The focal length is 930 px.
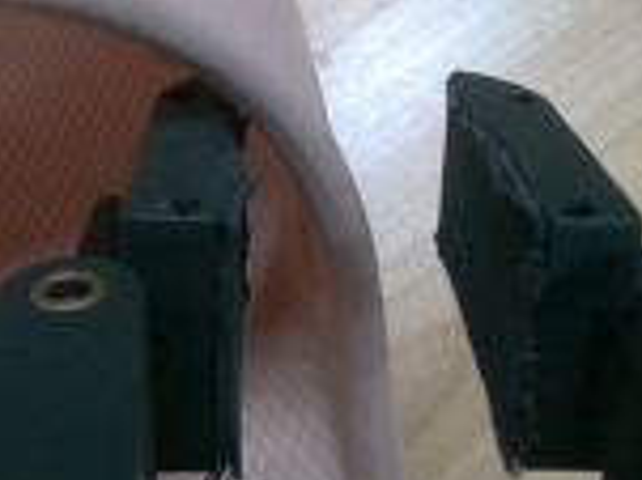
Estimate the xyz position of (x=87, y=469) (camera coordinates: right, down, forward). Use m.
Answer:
(-0.015, 0.014, 0.058)

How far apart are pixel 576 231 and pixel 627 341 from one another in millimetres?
10

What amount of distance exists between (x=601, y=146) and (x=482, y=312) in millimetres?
87

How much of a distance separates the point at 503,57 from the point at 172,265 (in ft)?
0.37

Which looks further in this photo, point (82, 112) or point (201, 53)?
point (82, 112)

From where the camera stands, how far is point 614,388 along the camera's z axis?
0.08 meters

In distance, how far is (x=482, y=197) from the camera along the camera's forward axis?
0.318 ft

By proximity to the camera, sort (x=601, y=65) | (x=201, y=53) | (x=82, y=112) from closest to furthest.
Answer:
(x=201, y=53), (x=82, y=112), (x=601, y=65)

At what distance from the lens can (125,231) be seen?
7.8 cm

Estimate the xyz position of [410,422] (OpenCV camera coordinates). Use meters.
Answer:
(0.014, 0.029, 0.148)

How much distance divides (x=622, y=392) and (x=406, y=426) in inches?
2.71

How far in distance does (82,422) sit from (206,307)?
2.1 centimetres

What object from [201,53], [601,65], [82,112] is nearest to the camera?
[201,53]

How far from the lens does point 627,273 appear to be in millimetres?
83

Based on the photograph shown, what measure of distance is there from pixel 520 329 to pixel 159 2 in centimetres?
4.5

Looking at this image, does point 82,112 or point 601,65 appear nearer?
point 82,112

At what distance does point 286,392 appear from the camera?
125 mm

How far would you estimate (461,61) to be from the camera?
17.4cm

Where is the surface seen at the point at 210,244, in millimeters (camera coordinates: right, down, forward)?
(-9, 0, 79)

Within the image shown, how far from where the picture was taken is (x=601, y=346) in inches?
3.31

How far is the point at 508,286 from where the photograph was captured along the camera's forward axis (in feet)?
0.29

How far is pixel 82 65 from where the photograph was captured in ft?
0.49
